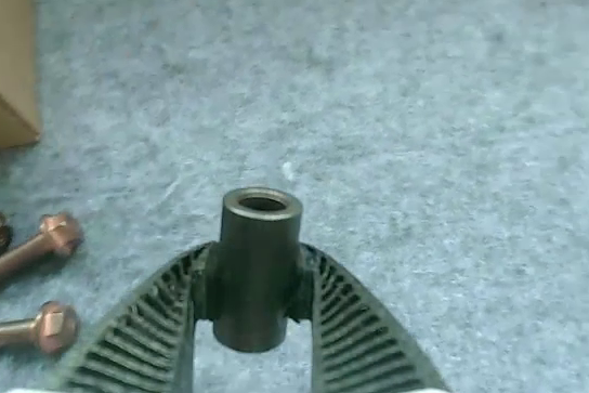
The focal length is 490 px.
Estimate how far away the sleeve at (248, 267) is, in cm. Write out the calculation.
Real size: about 2.1 cm
Edges: (207, 257), (298, 281)
Size in the image = sqrt((298 - 207)^2 + (281 - 257)^2) = 94 px
Distance = focal length * real size / size in the image = 490 * 2.1 / 94 = 10.9 cm
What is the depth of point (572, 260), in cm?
20.9
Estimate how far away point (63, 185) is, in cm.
22.5
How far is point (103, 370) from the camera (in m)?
0.08
